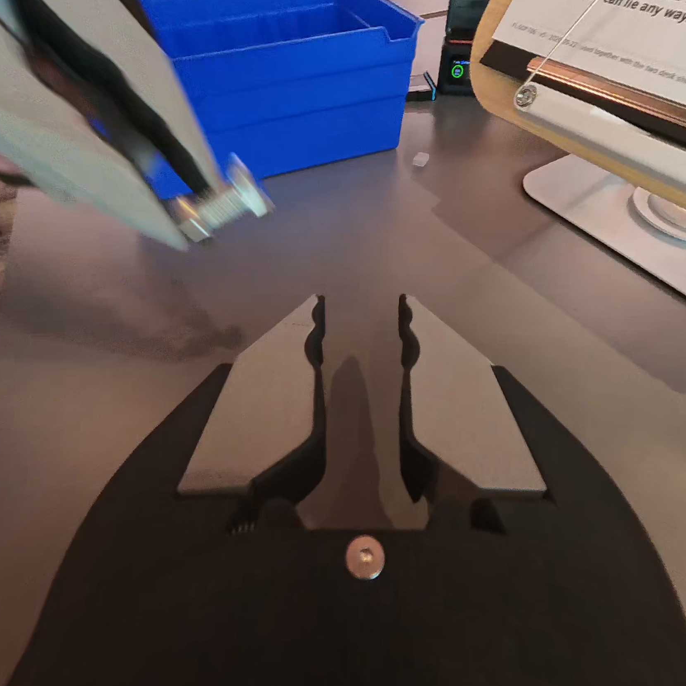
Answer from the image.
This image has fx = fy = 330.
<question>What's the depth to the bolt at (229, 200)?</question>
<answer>121 mm</answer>
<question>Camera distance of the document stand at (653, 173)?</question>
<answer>155 mm</answer>
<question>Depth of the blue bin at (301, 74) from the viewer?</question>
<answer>259 mm</answer>
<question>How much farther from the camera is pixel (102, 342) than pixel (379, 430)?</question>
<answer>48 mm</answer>
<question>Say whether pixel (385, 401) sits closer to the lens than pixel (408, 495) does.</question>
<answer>no</answer>
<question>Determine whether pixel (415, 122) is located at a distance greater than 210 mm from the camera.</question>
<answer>yes</answer>
